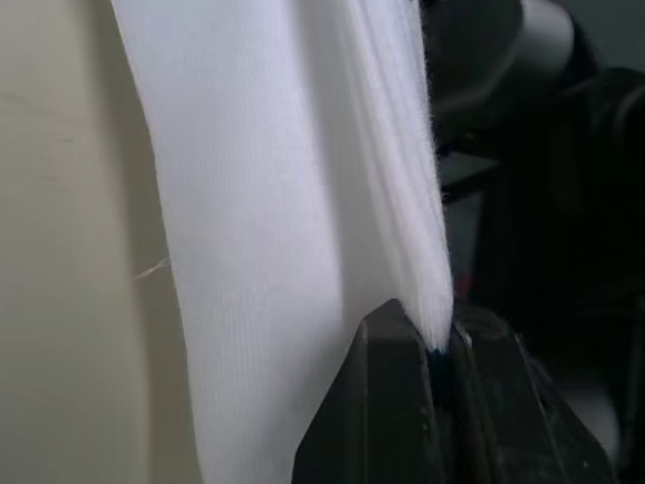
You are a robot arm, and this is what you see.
Depth reading at the fabric at pixel (293, 167)? Spell it out. eleven centimetres
Quick one: depth of the spot at pixel (20, 156)? Spell it out. fourteen centimetres
Estimate how far the spot at pixel (158, 88) lies from the fabric at pixel (293, 167) in the physical scene. Spell it out. four centimetres
What depth would a depth sensor at the camera report for the spot at pixel (284, 179)? Spell it out. eleven centimetres
Give the depth of the spot at pixel (106, 437) relative to the camera. Spell it out. twelve centimetres
Is it the spot at pixel (273, 434) or the spot at pixel (316, 444) that's closer to the camera? the spot at pixel (316, 444)
